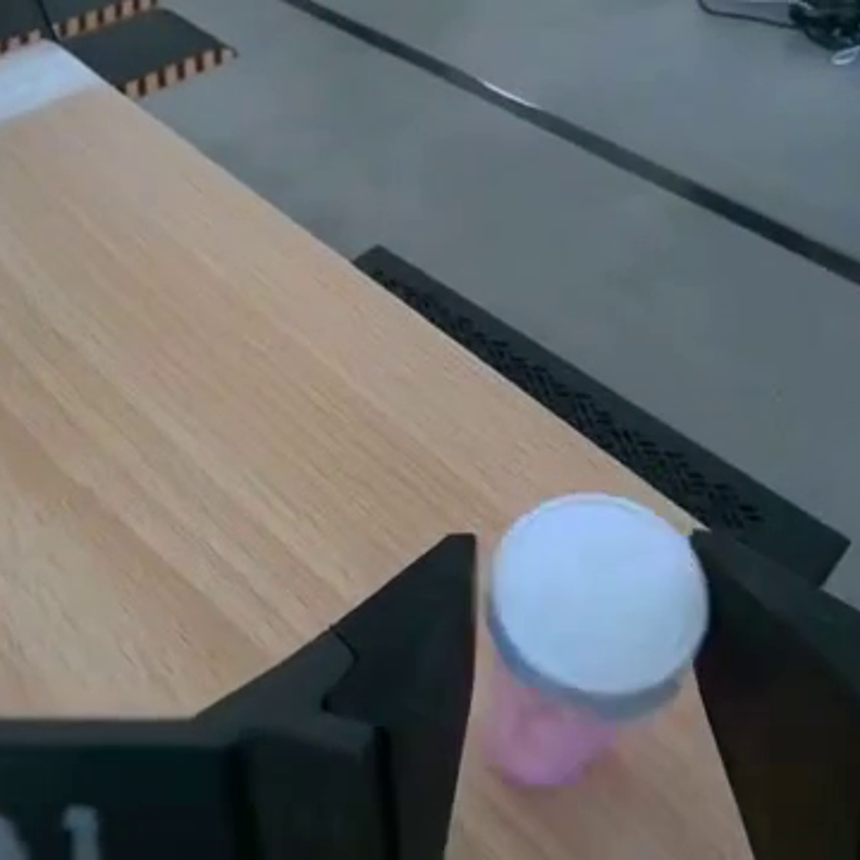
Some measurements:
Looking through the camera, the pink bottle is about 3.6 in away.
